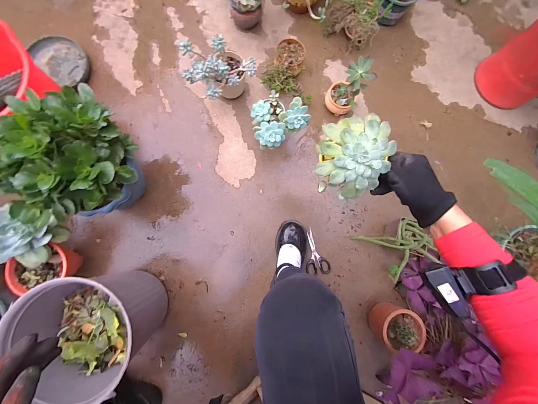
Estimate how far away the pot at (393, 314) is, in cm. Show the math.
Edge pixels: (368, 325), (425, 325)
Real size ~ 16.7 cm
Size in pixels = 425 - 368 = 57 px
Focal length ~ 230 px
Depth = focal length * real size / size in pixels = 230 * 16.7 / 57 = 67.4 cm
